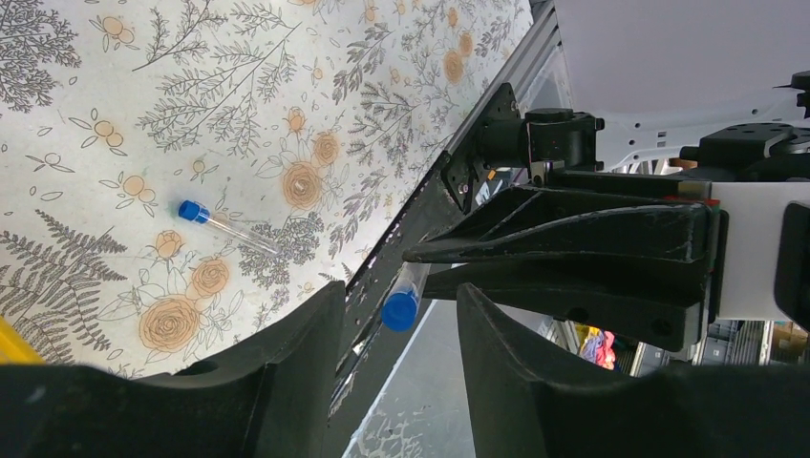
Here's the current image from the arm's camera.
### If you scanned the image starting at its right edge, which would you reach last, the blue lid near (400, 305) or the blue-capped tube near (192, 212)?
The blue-capped tube.

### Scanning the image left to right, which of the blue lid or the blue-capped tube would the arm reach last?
The blue lid.

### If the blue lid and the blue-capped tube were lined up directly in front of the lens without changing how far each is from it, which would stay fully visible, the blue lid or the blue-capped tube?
The blue lid.

